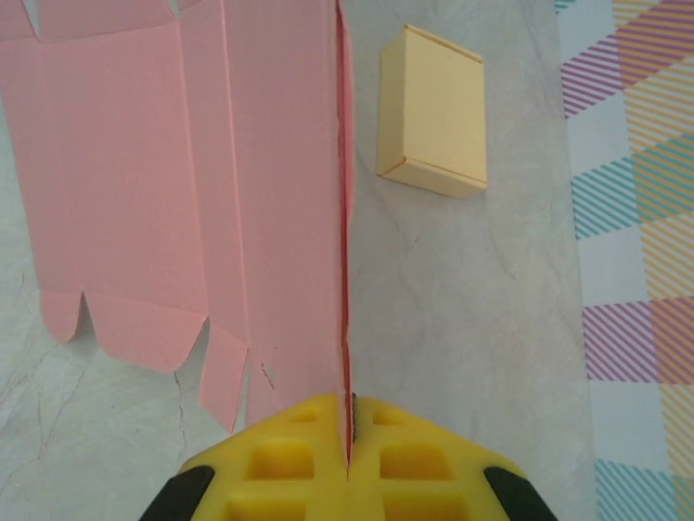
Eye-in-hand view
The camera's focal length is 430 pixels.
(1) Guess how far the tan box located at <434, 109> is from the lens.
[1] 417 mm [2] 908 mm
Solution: 1
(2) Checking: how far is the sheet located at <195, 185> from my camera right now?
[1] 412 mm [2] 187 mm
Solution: 2
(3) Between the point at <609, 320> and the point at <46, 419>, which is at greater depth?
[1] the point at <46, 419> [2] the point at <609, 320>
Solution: 2
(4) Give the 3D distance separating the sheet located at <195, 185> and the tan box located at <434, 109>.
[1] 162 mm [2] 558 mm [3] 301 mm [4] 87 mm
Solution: 3
